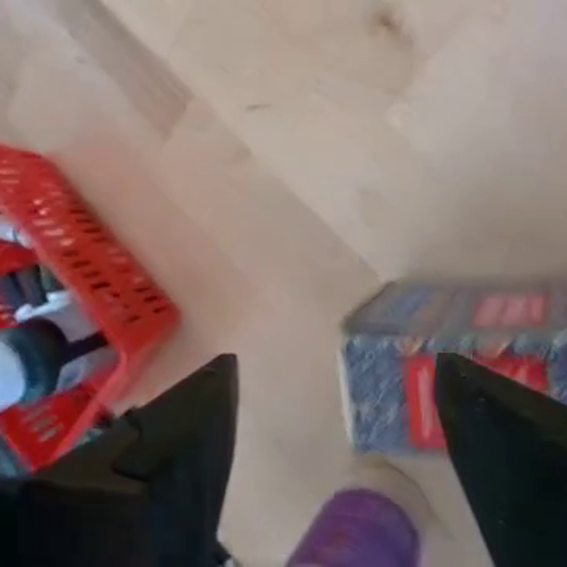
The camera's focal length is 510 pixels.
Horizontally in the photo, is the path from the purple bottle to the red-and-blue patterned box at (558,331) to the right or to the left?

Right.

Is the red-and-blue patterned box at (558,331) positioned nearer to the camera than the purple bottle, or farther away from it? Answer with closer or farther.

Closer.

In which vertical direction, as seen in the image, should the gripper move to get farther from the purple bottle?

Up.

